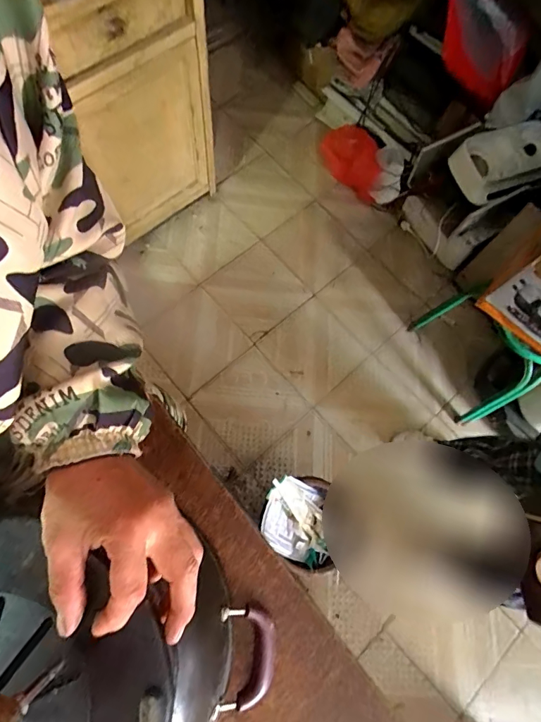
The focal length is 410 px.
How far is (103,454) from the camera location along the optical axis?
30.5 centimetres

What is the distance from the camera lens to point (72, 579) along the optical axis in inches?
11.02

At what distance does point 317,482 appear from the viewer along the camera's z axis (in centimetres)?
106.8

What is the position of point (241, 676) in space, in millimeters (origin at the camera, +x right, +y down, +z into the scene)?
(-32, 347, 455)

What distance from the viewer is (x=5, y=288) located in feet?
0.77

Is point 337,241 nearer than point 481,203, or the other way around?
point 481,203

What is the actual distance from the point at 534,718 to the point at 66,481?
151.3cm

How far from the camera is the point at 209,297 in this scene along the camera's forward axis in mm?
1384

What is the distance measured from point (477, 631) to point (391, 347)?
34.02 inches

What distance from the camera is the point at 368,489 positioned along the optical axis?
1.20 m

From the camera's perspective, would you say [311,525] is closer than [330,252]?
Yes

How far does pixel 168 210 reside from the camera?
54.84 inches

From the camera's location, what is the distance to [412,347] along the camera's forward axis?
4.488 ft

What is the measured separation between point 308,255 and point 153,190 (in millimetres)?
533

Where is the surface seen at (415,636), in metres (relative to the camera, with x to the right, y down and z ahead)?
(0.408, 0.776, 1.166)

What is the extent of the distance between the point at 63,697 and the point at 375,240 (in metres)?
1.39

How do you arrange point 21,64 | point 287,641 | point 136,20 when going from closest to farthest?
1. point 21,64
2. point 287,641
3. point 136,20

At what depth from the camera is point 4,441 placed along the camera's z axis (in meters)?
0.37

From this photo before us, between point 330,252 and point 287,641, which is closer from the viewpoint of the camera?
point 287,641

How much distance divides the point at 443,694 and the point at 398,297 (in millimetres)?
1188

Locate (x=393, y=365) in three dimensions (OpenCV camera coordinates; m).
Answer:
(0.406, 0.015, 1.366)

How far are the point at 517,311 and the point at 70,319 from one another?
3.125ft

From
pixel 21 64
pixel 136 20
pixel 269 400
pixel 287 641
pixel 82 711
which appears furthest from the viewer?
pixel 269 400
